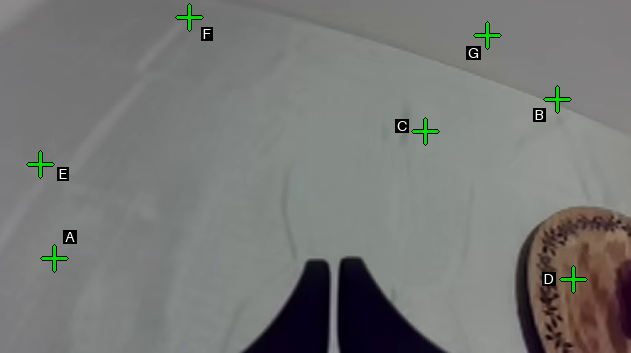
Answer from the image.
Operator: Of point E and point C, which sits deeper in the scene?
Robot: point C
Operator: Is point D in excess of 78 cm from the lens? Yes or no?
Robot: no
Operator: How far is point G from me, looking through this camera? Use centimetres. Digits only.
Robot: 63.2
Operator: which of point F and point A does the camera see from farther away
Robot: point F
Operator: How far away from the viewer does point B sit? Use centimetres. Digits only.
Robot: 67.0
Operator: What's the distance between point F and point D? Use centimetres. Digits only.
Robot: 54.8
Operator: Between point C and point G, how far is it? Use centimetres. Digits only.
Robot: 22.5
